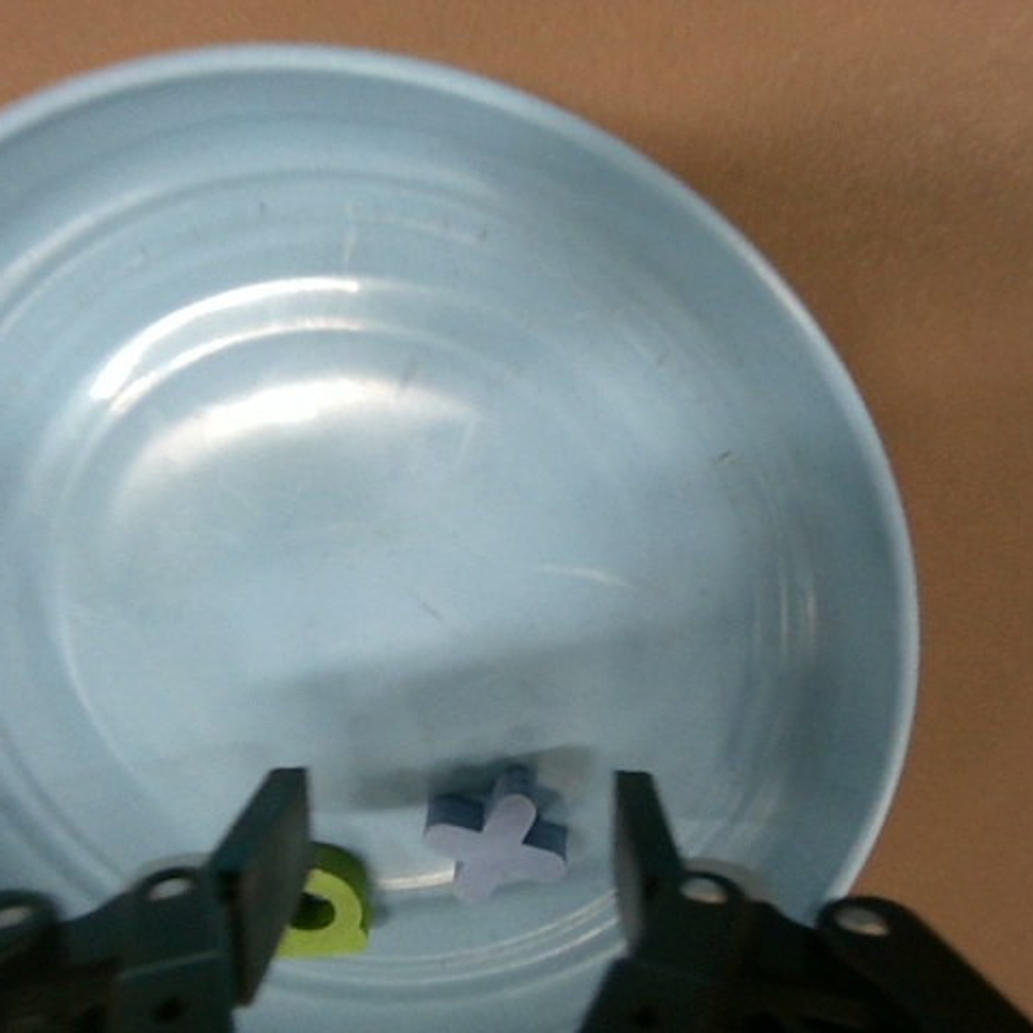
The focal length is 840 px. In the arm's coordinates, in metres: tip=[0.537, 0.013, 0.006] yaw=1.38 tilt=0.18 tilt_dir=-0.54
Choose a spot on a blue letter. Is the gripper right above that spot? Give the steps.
Blue letter: at (502, 838)
Spot straight below the gripper: (458, 836)
Gap right in the image ≈ 0.008 m
Gap up in the image ≈ 0.000 m
Image right, in the arm's axes = (cos(yaw), sin(yaw)) = (cos(1.38), sin(1.38)) = (0.190, 0.982)
Image up, in the arm's axes = (-sin(yaw), cos(yaw)) = (-0.982, 0.190)
Move = gap right × image right + gap up × image up = 0.008 × (0.190, 0.982) + 0.000 × (-0.982, 0.190) = (0.002, 0.008) m
New position = tip + move = (0.537, 0.013) + (0.002, 0.008) = (0.539, 0.021) m
Length of the move = √(0.002² + 0.008²) = 0.008 m
Lined up (within 0.02 m)? 0.008 < 0.02, so yes
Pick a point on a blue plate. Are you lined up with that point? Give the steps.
Blue plate: at (762, 431)
Spot straight below the gripper: (458, 836)
Gap right in the image ≈ 0.054 m
Gap up in the image ≈ 0.081 m
Image right, in the arm's axes = (cos(yaw), sin(yaw)) = (cos(1.38), sin(1.38)) = (0.190, 0.982)
Image up, in the arm's axes = (-sin(yaw), cos(yaw)) = (-0.982, 0.190)
Move = gap right × image right + gap up × image up = 0.054 × (0.190, 0.982) + 0.081 × (-0.982, 0.190) = (-0.069, 0.068) m
New position = tip + move = (0.537, 0.013) + (-0.069, 0.068) = (0.468, 0.081) m
Length of the move = √((-0.069)² + 0.068²) = 0.097 m
Lined up (within 0.02 m)? 0.097 ≥ 0.02, so no
